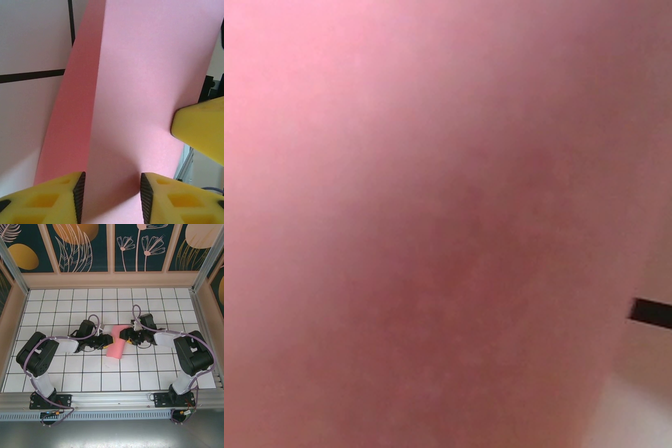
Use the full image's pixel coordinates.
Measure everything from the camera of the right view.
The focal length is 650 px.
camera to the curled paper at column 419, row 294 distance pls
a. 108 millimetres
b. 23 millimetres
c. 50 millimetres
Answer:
c. 50 millimetres
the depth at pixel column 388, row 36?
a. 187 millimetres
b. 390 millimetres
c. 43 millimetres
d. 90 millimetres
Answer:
c. 43 millimetres
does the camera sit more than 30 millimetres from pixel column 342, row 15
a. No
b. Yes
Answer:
b. Yes
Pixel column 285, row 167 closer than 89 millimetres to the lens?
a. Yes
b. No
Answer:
a. Yes
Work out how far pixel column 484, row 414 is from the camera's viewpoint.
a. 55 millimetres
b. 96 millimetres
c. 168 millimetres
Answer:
a. 55 millimetres
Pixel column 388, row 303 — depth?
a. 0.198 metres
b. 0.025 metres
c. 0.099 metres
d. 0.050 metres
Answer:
d. 0.050 metres
